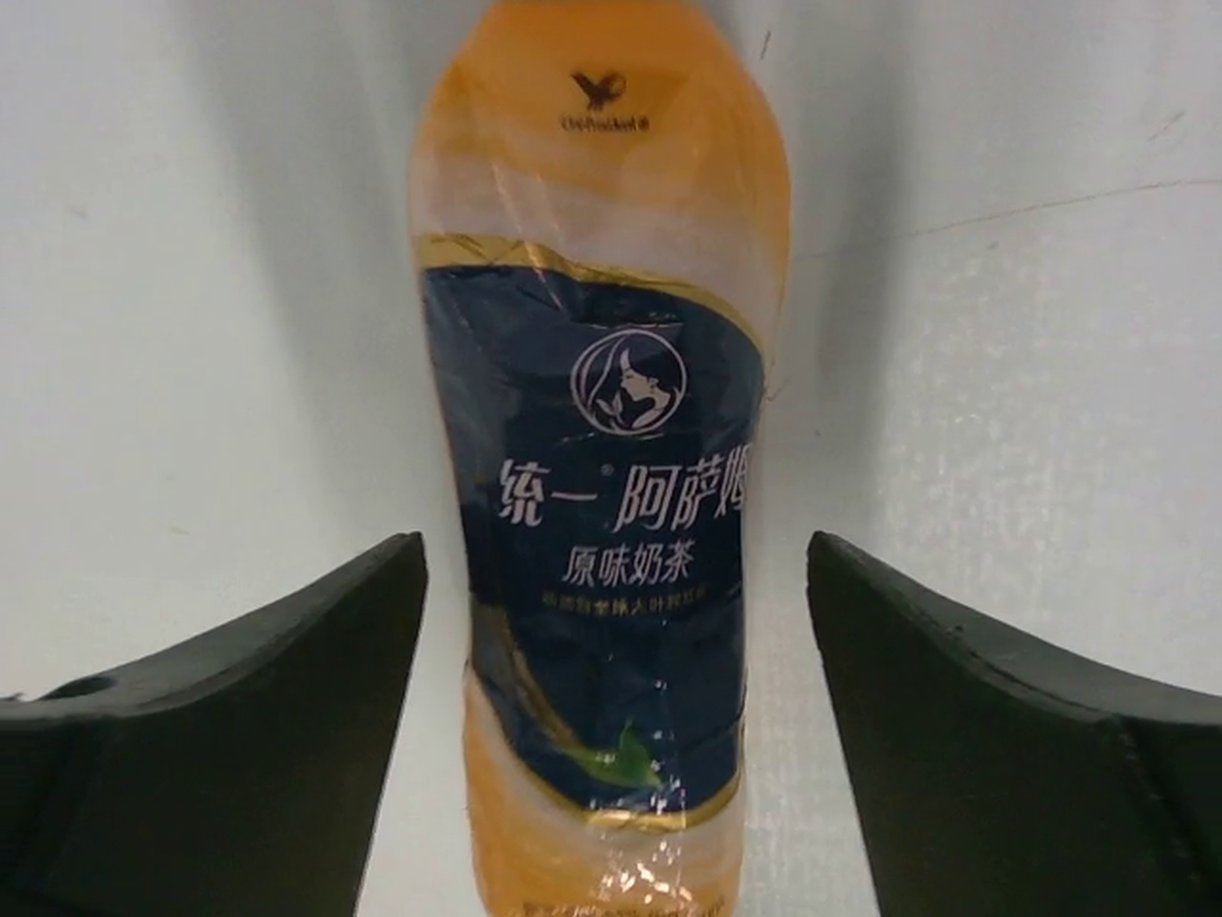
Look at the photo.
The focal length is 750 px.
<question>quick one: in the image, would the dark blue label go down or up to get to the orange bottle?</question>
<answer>Up.</answer>
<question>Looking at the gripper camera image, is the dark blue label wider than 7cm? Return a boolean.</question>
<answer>False</answer>
